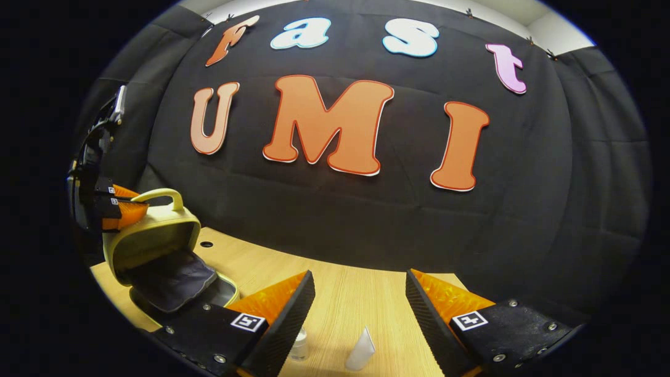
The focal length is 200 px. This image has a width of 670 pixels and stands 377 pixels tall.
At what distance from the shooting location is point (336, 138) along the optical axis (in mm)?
556

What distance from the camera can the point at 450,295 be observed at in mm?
89

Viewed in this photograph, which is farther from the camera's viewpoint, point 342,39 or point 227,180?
point 227,180

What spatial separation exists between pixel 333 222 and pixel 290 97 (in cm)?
47.7

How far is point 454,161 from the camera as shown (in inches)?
19.94

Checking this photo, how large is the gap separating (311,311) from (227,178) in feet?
1.864

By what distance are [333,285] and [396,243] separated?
0.255 m

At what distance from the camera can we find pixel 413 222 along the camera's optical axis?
22.54 inches

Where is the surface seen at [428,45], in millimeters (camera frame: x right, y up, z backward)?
(297, 555, -439)

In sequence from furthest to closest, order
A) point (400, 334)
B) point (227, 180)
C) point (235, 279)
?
point (227, 180), point (235, 279), point (400, 334)

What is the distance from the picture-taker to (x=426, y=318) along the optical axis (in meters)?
0.081

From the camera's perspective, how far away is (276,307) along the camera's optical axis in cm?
9.1

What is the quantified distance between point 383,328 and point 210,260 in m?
0.580

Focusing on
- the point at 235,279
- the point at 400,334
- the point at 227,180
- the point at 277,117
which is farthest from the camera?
the point at 227,180

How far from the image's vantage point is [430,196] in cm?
54.4

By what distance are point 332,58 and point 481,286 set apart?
1152mm

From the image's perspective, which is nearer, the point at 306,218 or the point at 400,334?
the point at 400,334

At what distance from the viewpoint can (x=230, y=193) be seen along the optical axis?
668mm

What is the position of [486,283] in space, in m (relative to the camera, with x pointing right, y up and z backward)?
(0.629, -0.468, -0.560)

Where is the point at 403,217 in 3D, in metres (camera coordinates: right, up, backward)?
(0.208, -0.101, -0.574)

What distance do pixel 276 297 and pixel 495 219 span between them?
716 millimetres

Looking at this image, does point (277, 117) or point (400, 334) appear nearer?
point (400, 334)

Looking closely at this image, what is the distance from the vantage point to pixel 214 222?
72.7 centimetres
